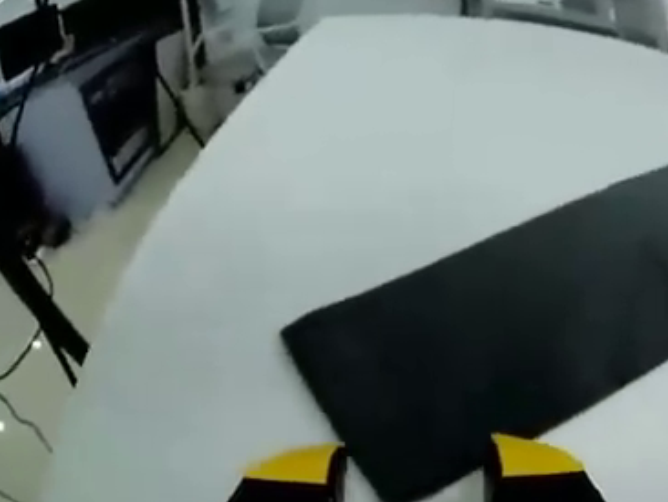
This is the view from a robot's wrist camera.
- Between the surface at (581, 119) and the surface at (157, 128), what's the distance?
- 88.1 inches.
- Distance, the surface at (590, 431) to the surface at (386, 435)?
- 3.1 inches.
- What distance is there between the surface at (272, 373) and the surface at (236, 263)?
- 2.9 inches.
- Please tell me the depth of the surface at (386, 435) as seen from the camera.
- 5.0 inches.
- How far away does the surface at (272, 373) sit from the point where this was shot?
- 6.1 inches.
- Check whether the distance from the camera to the surface at (157, 128) is below 200 inches. (Y/N)
- Y.
